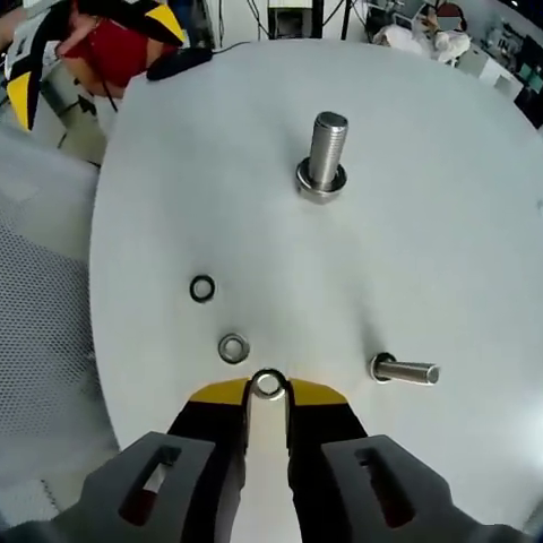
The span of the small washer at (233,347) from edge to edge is 1.8 cm.
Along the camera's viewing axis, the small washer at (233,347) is 14.3 cm out.
